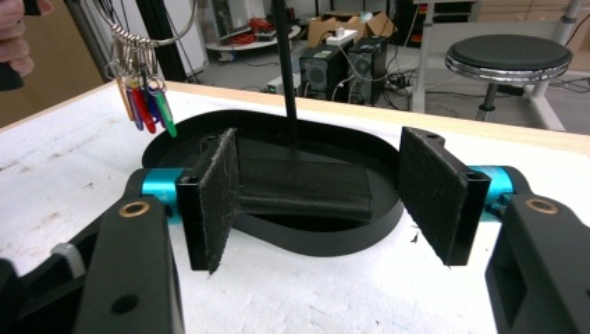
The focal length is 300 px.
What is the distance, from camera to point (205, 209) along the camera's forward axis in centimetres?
7.9

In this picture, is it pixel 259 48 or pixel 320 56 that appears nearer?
pixel 320 56

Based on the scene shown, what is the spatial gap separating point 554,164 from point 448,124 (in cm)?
12.8

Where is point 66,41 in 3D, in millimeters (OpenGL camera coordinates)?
(-1171, 649, -1535)

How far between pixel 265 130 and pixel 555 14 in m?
1.84

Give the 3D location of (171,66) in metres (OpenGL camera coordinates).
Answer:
(-0.566, 0.468, -1.388)

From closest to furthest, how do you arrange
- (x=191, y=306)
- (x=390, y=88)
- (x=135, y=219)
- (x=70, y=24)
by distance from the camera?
(x=135, y=219) → (x=191, y=306) → (x=70, y=24) → (x=390, y=88)

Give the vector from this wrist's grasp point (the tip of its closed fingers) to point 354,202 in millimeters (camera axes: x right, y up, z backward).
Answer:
(35, -18, -112)

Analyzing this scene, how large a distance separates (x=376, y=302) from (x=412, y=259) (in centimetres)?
4.7

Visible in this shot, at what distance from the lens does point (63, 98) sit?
1.59m

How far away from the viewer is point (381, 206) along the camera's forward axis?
0.28m

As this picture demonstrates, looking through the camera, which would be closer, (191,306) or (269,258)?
(191,306)

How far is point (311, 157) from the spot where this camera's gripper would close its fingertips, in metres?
0.23

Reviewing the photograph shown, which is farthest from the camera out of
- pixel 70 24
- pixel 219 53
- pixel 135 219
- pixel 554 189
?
pixel 219 53

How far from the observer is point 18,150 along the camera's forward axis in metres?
0.45

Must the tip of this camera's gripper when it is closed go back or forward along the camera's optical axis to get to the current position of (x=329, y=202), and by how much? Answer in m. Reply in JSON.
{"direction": "forward", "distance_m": 0.113}

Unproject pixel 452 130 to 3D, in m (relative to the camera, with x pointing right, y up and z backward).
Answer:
(0.204, 0.048, -0.387)

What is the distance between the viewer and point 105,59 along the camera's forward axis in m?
1.72

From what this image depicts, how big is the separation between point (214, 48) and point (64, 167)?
2727 mm

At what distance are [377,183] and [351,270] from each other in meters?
0.10

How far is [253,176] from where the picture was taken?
26.4 cm

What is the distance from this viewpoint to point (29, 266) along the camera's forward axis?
0.27 meters

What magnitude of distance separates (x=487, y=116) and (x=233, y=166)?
1.13 m

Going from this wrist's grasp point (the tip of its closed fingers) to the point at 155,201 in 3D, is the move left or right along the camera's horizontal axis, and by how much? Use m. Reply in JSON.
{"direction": "left", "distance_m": 0.044}

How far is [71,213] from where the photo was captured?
317mm

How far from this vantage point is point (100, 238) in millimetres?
62

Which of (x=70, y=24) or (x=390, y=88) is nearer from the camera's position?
(x=70, y=24)
